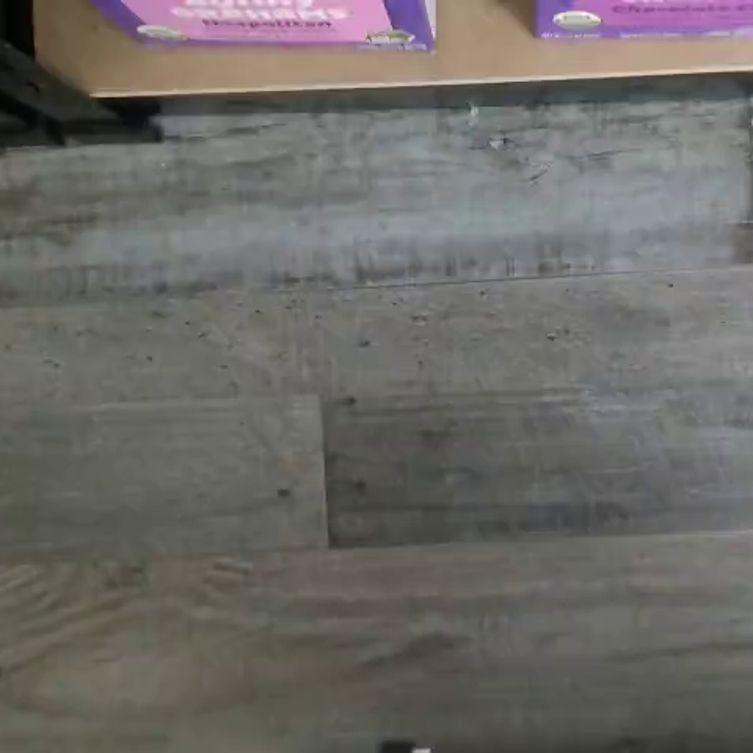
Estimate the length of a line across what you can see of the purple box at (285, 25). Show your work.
Real size ≈ 13.9 cm
Edge pixels: (120, 25), (435, 25)
Size in pixels = 435 - 120 = 315 px
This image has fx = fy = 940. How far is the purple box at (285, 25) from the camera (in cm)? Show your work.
Depth = focal length × real size / size in pixels = 940 × 13.9 / 315 = 41.5 cm
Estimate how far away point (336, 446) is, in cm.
52.0
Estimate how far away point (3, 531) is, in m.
0.528
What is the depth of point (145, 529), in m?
0.525
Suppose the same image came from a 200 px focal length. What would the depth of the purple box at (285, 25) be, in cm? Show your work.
Depth = focal length × real size / size in pixels = 200 × 13.9 / 315 = 8.8 cm
